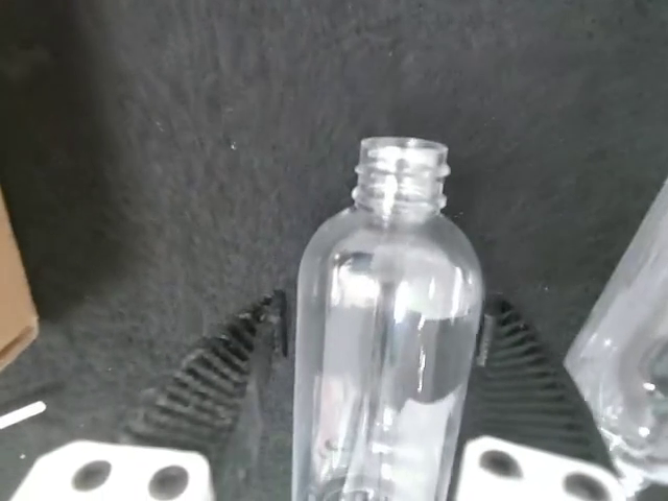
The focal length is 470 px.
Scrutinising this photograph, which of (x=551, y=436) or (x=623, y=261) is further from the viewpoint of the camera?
(x=623, y=261)

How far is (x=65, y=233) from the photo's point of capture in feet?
0.415

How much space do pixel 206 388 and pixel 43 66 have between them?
0.086 meters

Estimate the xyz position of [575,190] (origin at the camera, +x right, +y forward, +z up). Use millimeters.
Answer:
(64, 122, 15)

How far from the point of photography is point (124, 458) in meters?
0.090

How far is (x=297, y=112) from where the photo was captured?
0.115m

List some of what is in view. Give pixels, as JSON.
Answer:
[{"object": "clear bottle", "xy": [388, 303]}]

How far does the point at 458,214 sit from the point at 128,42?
3.55 inches

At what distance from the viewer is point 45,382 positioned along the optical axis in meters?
0.143

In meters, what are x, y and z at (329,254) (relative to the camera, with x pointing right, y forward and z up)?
(0.001, 0.128, -0.002)

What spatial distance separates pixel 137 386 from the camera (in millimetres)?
142

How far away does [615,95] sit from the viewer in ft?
0.376

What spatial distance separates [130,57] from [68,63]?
1.5cm

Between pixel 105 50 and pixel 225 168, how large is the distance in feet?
0.124

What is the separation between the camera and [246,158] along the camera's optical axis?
0.390 ft

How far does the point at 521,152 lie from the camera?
0.390ft

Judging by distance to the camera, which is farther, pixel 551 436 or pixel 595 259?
pixel 595 259
